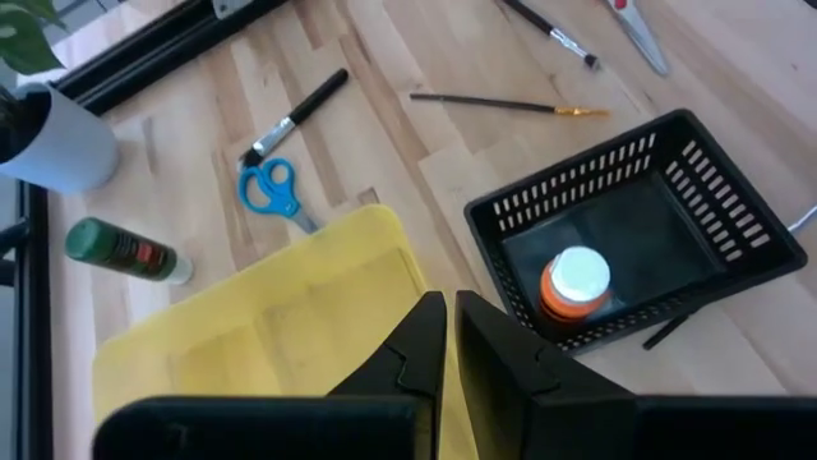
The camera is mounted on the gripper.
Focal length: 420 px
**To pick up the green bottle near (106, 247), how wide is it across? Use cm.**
about 3.2 cm

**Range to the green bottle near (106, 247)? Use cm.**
about 30.6 cm

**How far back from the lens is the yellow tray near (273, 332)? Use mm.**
about 344 mm

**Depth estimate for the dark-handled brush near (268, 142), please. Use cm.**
about 40.5 cm

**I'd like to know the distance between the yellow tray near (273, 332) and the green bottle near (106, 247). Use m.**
about 0.140 m

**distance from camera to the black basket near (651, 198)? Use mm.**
about 294 mm

